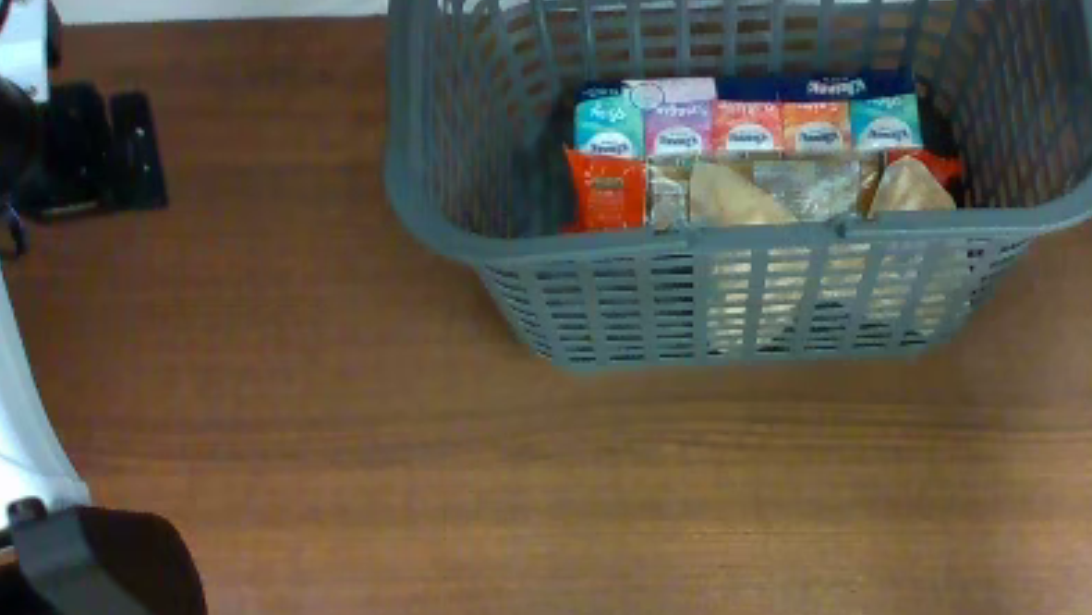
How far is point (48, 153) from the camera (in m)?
0.653
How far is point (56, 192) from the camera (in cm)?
67.0
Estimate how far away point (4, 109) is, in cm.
59.3
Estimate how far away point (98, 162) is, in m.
0.675
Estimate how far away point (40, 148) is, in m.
0.641
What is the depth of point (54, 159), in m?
0.662
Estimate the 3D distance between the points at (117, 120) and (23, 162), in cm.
8.5
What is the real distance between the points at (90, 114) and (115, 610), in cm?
30.9
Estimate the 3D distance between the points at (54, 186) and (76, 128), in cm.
3.4
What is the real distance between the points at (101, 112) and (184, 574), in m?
0.277
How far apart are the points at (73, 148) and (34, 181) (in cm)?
3.2
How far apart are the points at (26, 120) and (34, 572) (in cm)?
26.7
